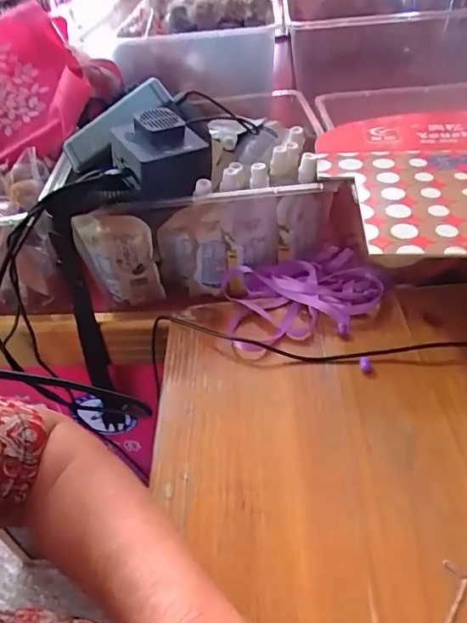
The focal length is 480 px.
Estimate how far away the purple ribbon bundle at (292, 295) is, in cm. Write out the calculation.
Edges: (230, 320), (384, 292)
Actual size ≈ 15.6 cm
Size in the image = √((384 − 230)² + (320 − 292)²) = 157 px
Distance from the camera = focal length × actual size / size in the image = 480 × 15.6 / 157 = 47.7 cm
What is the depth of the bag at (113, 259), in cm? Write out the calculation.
Edges: (103, 212), (125, 306)
Actual size ≈ 10.5 cm
Size in the image = √((125 − 103)² + (306 − 212)²) = 97 px
Distance from the camera = focal length × actual size / size in the image = 480 × 10.5 / 97 = 52.0 cm
